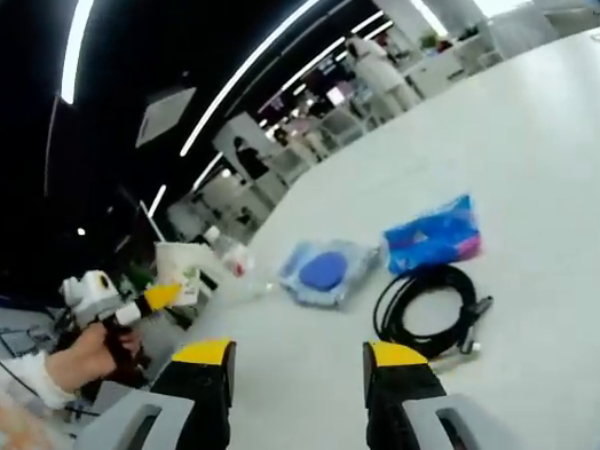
- What's the depth of the spot at pixel <255, 221> in this frame, in cm? Roughly is fine. Number only.
= 463
- How far from the camera would you say the spot at pixel <352, 429> is, in cm? Roughly is fine. Number only.
= 16
- Estimate the camera's range to the spot at pixel <245, 129>. Report lengths in cm. Roughly is fine. Number only.
= 519
- How far is it from the spot at pixel <259, 173> over to the spot at pixel <352, 429>, in cm? Roughly is fine. Number only.
= 364
- Report the depth value at the spot at pixel <447, 273>. Report lengths in cm. Roughly is fine. Number only.
= 21
